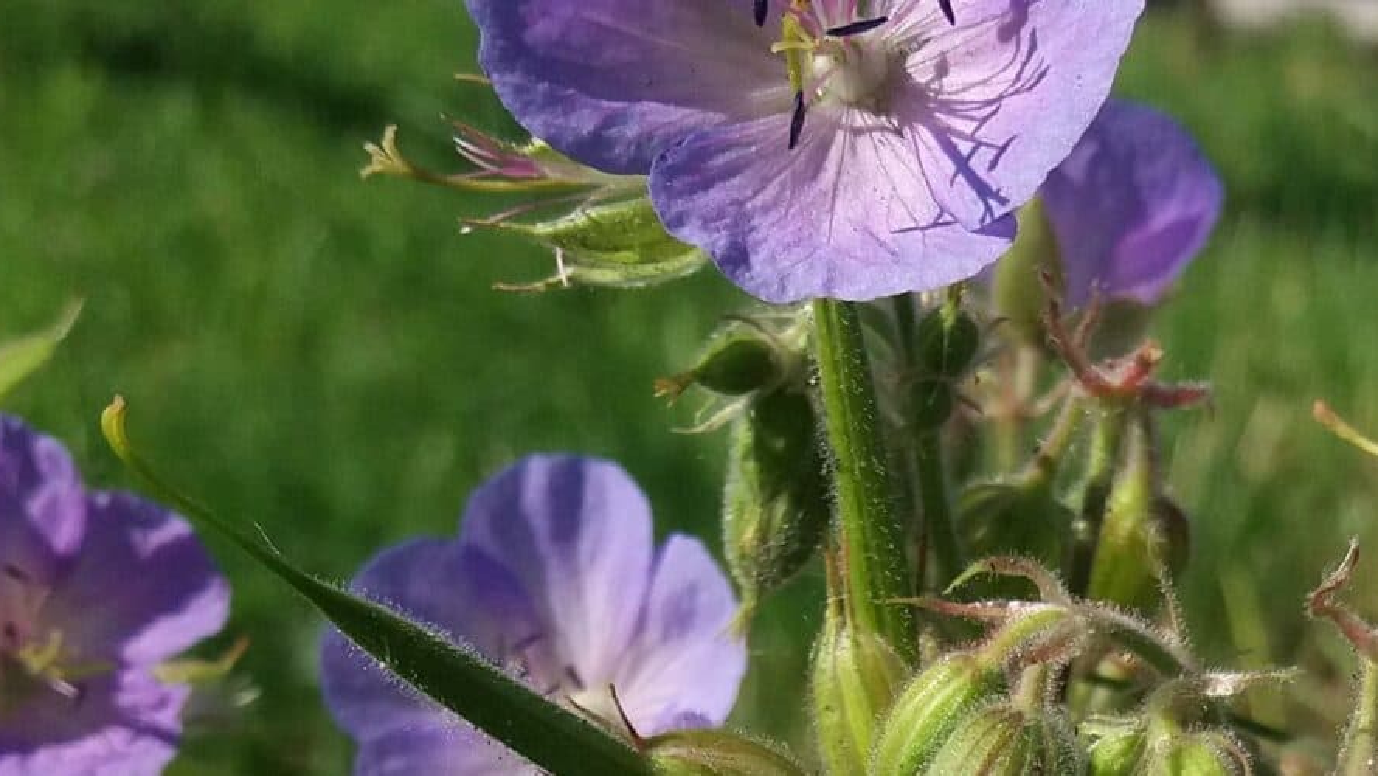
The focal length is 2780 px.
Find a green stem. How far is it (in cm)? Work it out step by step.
Location: (860, 480)
Opposite edges: (832, 300), (897, 652)
Apparent span = √((897 − 832)² + (652 − 300)²) = 358 px
Physical span ≈ 1.8 cm
Distance = focal length × physical span ÷ apparent span = 2780 × 1.8 ÷ 358 = 14.0 cm
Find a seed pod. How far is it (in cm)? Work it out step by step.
Location: (773, 494)
Opposite edges: (750, 607), (784, 391)
Apparent span = √((784 − 750)² + (607 − 391)²) = 219 px
Physical span ≈ 1.2 cm
Distance = focal length × physical span ÷ apparent span = 2780 × 1.2 ÷ 219 = 15.2 cm
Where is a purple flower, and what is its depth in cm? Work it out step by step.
Location: (1132, 205)
Opposite edges: (1101, 295), (1159, 114)
Apparent span = √((1159 − 1101)² + (295 − 114)²) = 190 px
Physical span ≈ 1.2 cm
Distance = focal length × physical span ÷ apparent span = 2780 × 1.2 ÷ 190 = 17.6 cm
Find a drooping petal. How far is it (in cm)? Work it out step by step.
Location: (821, 207)
Opposite edges: (649, 183), (1014, 236)
Apparent span = √((1014 − 649)² + (236 − 183)²) = 369 px
Physical span ≈ 1.9 cm
Distance = focal length × physical span ÷ apparent span = 2780 × 1.9 ÷ 369 = 14.3 cm
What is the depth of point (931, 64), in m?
0.153
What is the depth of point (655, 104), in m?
0.145
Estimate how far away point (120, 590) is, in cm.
19.2
